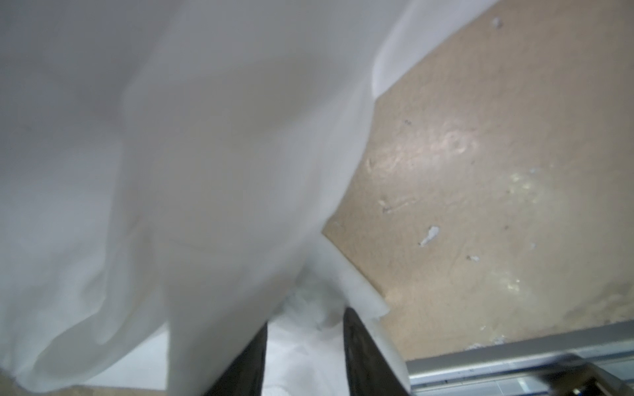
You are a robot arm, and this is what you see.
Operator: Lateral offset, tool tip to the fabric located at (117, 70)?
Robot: 5.6 centimeters left
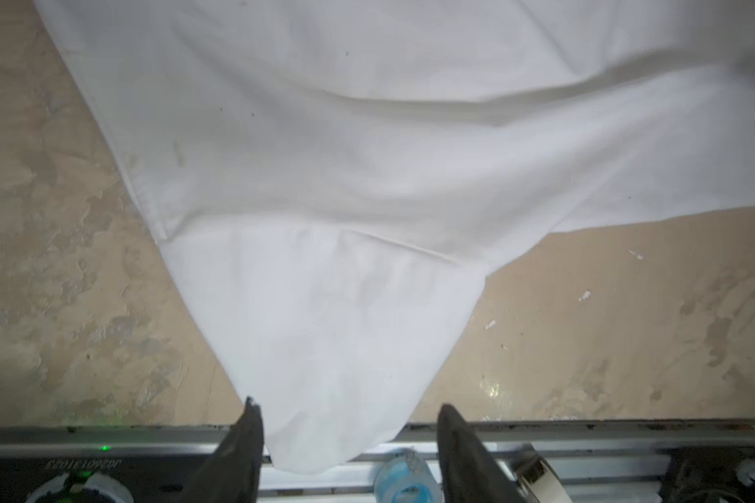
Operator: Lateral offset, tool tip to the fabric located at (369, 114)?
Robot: 1.4 centimeters right
